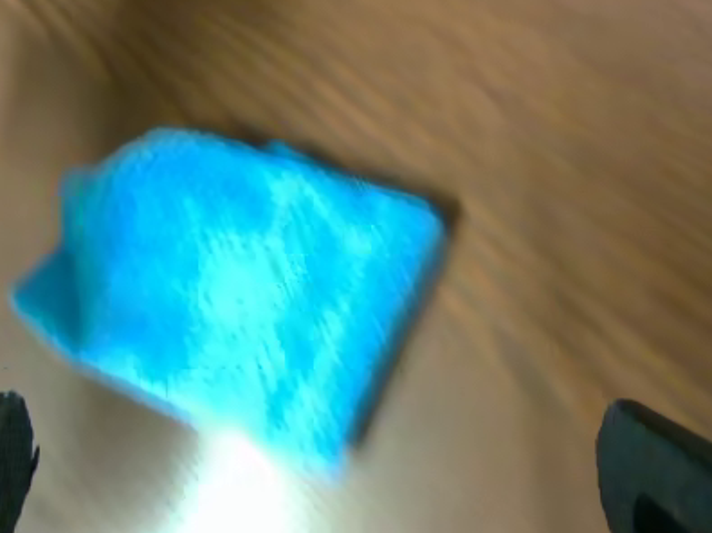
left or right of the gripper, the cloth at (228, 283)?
left
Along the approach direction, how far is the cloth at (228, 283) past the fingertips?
14.3 cm
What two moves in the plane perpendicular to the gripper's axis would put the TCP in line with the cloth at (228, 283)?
3.5 cm to the left; 5.2 cm down
